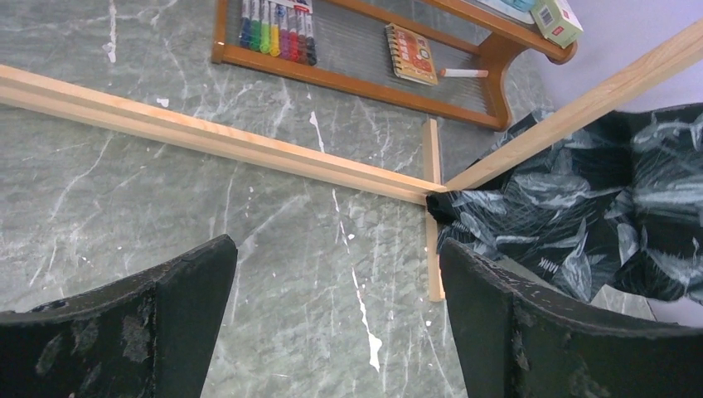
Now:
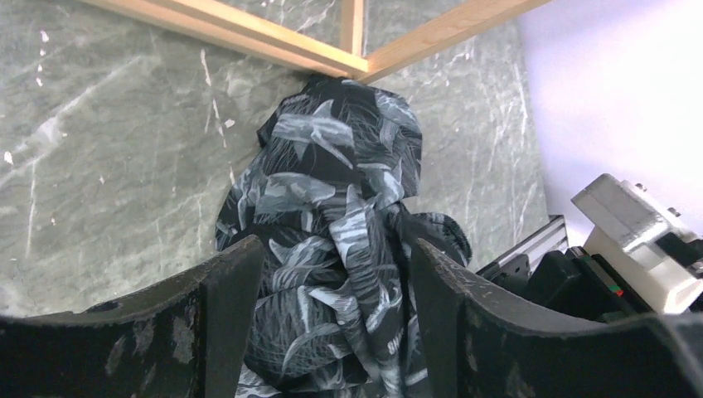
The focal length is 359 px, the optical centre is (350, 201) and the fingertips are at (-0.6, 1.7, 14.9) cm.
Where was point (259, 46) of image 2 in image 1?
[369, 183]
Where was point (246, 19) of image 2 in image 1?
[360, 167]
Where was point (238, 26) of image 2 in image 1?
[355, 171]
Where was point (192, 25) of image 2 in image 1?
[327, 174]
